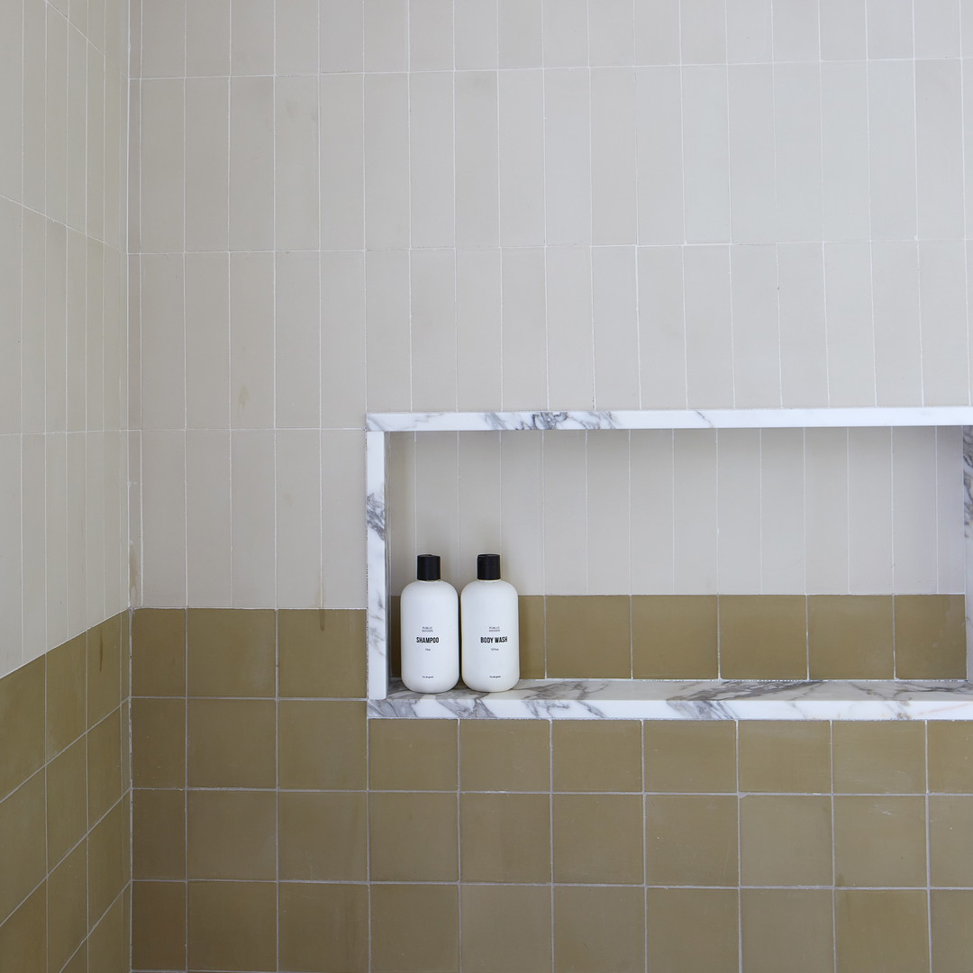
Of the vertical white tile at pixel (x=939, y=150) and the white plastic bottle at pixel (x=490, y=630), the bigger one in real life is the vertical white tile.
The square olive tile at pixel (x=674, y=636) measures 0.11 m across.
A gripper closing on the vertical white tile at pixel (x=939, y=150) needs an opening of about 0.05 m.
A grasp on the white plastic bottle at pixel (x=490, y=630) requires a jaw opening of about 0.07 m.
